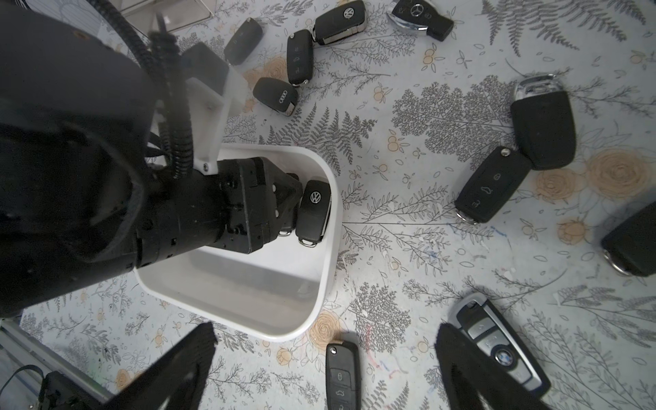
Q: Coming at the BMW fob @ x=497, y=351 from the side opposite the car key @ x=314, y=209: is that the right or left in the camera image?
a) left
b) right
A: b) right
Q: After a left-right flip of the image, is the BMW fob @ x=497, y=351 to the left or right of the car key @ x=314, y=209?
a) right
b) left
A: b) left
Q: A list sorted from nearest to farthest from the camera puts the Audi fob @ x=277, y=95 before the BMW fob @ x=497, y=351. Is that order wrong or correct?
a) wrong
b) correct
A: a) wrong
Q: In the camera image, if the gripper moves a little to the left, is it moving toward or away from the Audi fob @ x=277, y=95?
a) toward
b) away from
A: a) toward
